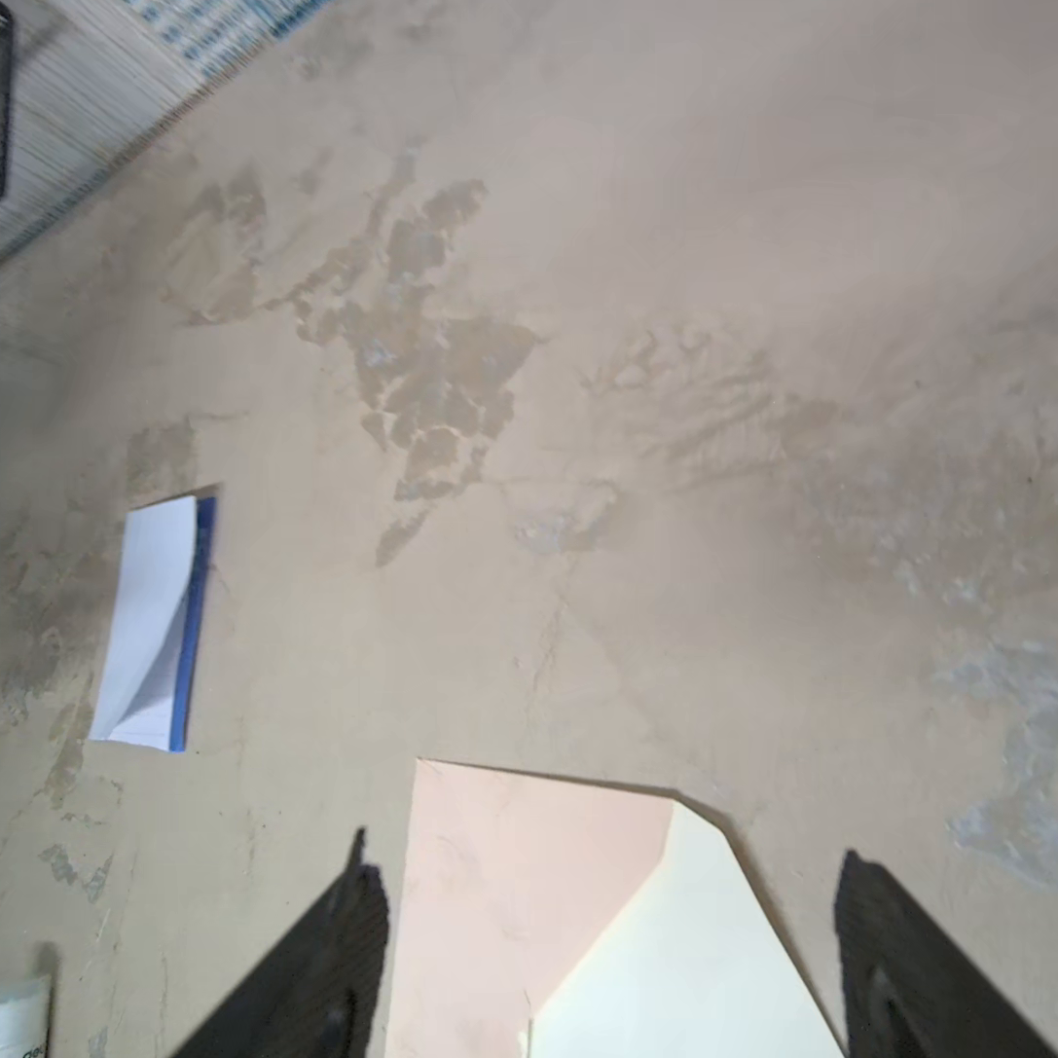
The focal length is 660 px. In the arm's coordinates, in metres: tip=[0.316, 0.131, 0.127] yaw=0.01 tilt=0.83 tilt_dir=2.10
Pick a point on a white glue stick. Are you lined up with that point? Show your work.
White glue stick: pixel (14, 1053)
Spot straight below the gripper: (796, 800)
Gap right in the picture ≈ -0.381 m
Gap up in the picture ≈ -0.130 m
Picture right, in the arm's axes = (cos(yaw), sin(yaw)) = (cos(0.01), sin(0.01)) = (1.000, 0.010)
Picture up, in the arm's axes = (-sin(yaw), cos(yaw)) = (-0.010, 1.000)
Move = gap right × picture right + gap up × picture up = -0.381 × (1.000, 0.010) + (-0.130) × (-0.010, 1.000) = (-0.380, -0.134) m
Target = tip + move = (0.316, 0.131) + (-0.380, -0.134) = (-0.064, -0.003) m
Length of the move = √((-0.380)² + (-0.134)²) = 0.403 m
Lined up (within 0.02 m)? 0.403 ≥ 0.02, so no
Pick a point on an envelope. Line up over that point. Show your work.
Envelope: pixel (498, 922)
Spot straight below the gripper: (796, 800)
Gap right in the picture ≈ -0.105 m
Gap up in the picture ≈ -0.044 m
Picture right, in the arm's axes = (cos(yaw), sin(yaw)) = (cos(0.01), sin(0.01)) = (1.000, 0.010)
Picture up, in the arm's axes = (-sin(yaw), cos(yaw)) = (-0.010, 1.000)
Move = gap right × picture right + gap up × picture up = -0.105 × (1.000, 0.010) + (-0.044) × (-0.010, 1.000) = (-0.105, -0.045) m
Target = tip + move = (0.316, 0.131) + (-0.105, -0.045) = (0.211, 0.086) m
Length of the move = √((-0.105)² + (-0.045)²) = 0.114 m
Lined up before the move (within 0.02 m)? 0.114 ≥ 0.02, so no
